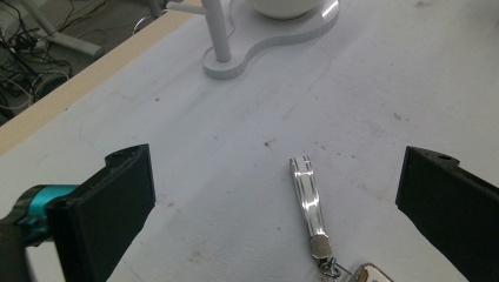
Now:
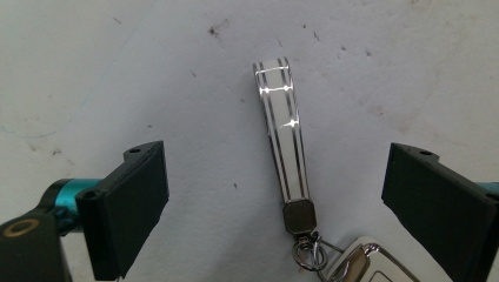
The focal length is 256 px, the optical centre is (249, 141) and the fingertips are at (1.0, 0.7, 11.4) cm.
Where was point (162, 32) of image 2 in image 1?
[239, 143]
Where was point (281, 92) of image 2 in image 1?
[307, 175]
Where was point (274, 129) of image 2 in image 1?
[304, 195]
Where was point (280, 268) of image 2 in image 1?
out of view
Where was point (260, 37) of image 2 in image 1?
[292, 147]
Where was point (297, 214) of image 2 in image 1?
[319, 244]
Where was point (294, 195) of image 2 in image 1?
[317, 232]
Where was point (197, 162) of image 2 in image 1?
[255, 214]
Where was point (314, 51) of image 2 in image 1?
[322, 155]
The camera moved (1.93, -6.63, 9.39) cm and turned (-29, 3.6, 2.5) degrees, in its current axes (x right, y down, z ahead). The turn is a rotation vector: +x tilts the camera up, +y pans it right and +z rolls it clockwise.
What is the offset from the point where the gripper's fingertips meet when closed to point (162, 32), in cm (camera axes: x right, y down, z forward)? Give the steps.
Same point in image 1: (239, 143)
Lens distortion: small
Without the rotation = (239, 143) rotated by (29, -3.6, -2.5) degrees = (217, 2)
Disparity in x = 217 - 162 = 55 px
Pixels from centre = 217 - 249 = -32 px
Depth = (focal length · move right - pixels from centre · move ahead) / disparity = (256 · 1.93 - (-32) · 9.39) / 55 = (494.08 - (-300.48)) / 55 = 794.56 / 55 = 14.4 cm
Right of the camera = (x - centre x) · depth / focal length = (162 - 249) · 14.4 / 256 = -4.9 cm
Down from the camera = (y - centre y) · depth / focal length = (32 - 141) · 14.4 / 256 = -6.1 cm
From the fingertips = (right, down, depth) - fingertips = (-4.9, -6.1, 14.4) - (1.0, 0.7, 11.4) = (-5.9, -6.8, 3.0) cm
Between the fingers? no
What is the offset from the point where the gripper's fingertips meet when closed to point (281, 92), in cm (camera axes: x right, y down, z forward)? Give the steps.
Same point in image 1: (307, 175)
Lens distortion: small
Without the rotation = (307, 175) rotated by (29, -3.6, -2.5) degrees = (292, 38)
Disparity in y = 38 - 92 = -54 px
Pixels from centre = 38 - 141 = -103 px
Depth = (focal length · move down - pixels from centre · move ahead) / disparity = (256 · (-6.63) - (-103) · 9.39) / (-54) = (-1697.28 - (-967.17)) / (-54) = -730.11 / (-54) = 13.5 cm
Right of the camera = (x - centre x) · depth / focal length = (281 - 249) · 13.5 / 256 = 1.7 cm
Down from the camera = (y - centre y) · depth / focal length = (92 - 141) · 13.5 / 256 = -2.6 cm
From the fingertips = (right, down, depth) - fingertips = (1.7, -2.6, 13.5) - (1.0, 0.7, 11.4) = (0.7, -3.3, 2.1) cm
Between the fingers? no
